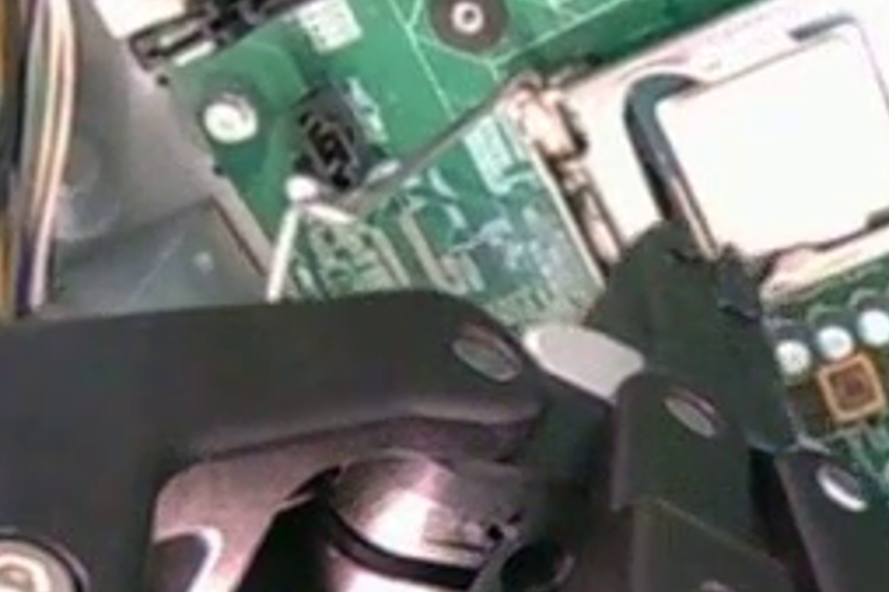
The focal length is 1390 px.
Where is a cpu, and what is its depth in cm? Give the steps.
Position in the image: (806, 141)
Endpoints: (750, 69), (821, 248)
Apparent size = sqrt((821 - 750)^2 + (248 - 69)^2) = 193 px
Actual size: about 3.2 cm
Distance = focal length * actual size / apparent size = 1390 * 3.2 / 193 = 23.0 cm
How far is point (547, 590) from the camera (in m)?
0.112
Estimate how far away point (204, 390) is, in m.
0.094
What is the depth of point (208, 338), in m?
0.100
